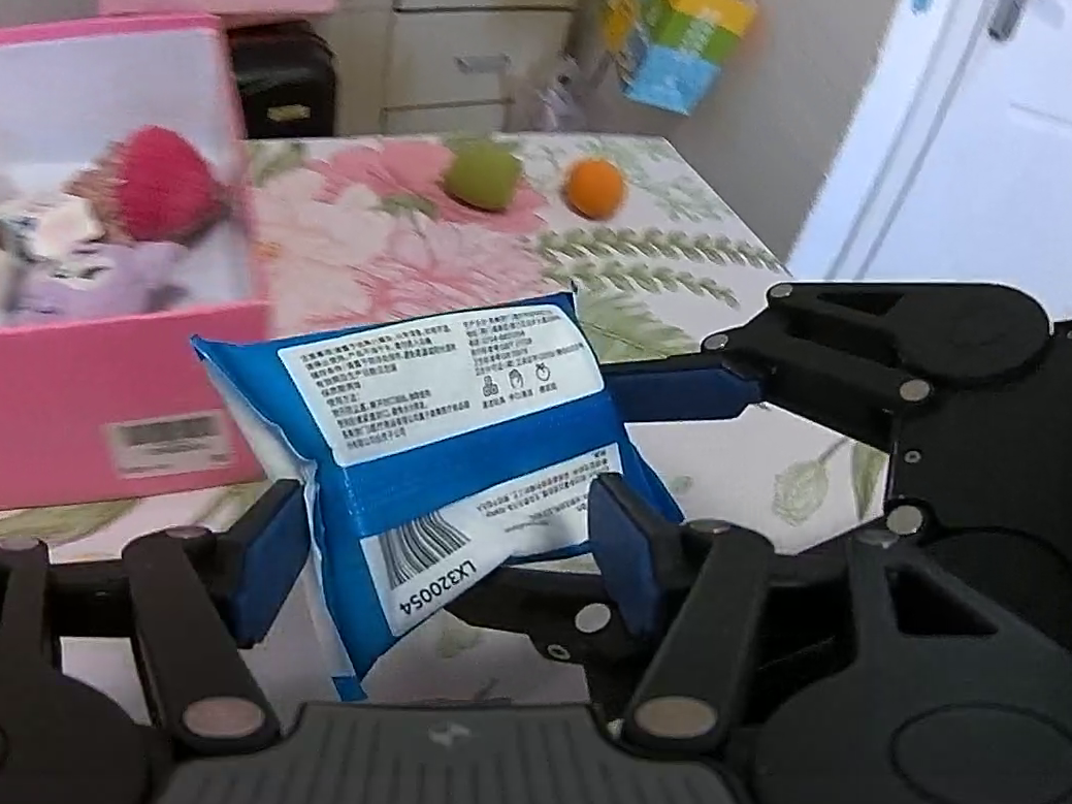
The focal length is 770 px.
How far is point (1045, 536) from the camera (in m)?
0.108
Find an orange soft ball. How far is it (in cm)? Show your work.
Position in the image: (594, 186)
Endpoints: (567, 170), (622, 207)
Span in pixels = sqrt((622 - 567)**2 + (207 - 170)**2) = 66 px
Real span ~ 4.6 cm
Depth = focal length * real span / span in pixels = 770 * 4.6 / 66 = 53.7 cm
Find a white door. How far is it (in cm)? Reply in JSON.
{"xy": [1053, 17], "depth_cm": 70.1}
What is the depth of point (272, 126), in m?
0.965
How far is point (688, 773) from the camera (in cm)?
5.1
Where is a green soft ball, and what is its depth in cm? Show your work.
Position in the image: (481, 174)
Endpoints: (473, 210), (492, 139)
Span in pixels = sqrt((492 - 473)**2 + (210 - 139)**2) = 73 px
Real span ~ 5.1 cm
Depth = focal length * real span / span in pixels = 770 * 5.1 / 73 = 53.8 cm
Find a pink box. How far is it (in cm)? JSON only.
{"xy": [22, 420], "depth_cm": 26.2}
